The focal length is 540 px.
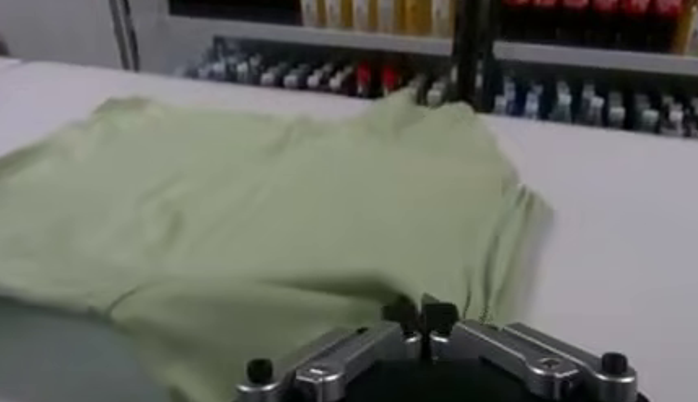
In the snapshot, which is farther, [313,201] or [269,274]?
[313,201]

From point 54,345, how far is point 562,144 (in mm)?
547

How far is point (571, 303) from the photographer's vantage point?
394 mm

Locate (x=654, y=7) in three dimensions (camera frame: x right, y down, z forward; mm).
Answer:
(726, -461, 1201)

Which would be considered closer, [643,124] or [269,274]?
[269,274]

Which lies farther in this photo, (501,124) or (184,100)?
(184,100)

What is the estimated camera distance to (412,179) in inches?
22.31

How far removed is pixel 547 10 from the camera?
1294mm

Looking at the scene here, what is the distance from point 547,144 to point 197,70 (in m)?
1.325

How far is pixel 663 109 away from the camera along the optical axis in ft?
4.471

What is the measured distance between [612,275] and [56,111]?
71.1cm

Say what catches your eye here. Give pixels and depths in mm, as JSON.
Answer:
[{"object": "fabric", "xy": [238, 197], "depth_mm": 541}]

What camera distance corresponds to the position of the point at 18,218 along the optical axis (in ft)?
1.701

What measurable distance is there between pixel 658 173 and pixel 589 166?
74mm

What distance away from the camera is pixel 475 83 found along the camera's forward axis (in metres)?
1.336

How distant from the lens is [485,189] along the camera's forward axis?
537 millimetres

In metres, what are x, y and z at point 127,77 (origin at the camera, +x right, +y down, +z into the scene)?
(-0.341, -0.193, 0.875)

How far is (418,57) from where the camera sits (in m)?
1.631
